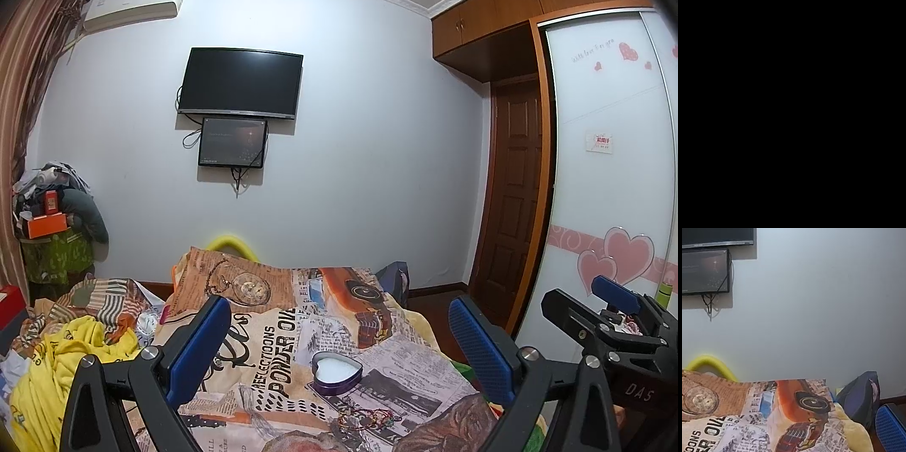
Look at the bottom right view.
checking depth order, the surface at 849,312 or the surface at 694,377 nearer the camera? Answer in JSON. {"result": "surface at 694,377"}
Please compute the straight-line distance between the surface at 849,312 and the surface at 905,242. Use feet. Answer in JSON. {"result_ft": 2.5}
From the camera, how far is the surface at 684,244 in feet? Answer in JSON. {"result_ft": 4.6}
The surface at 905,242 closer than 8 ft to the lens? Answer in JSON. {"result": true}
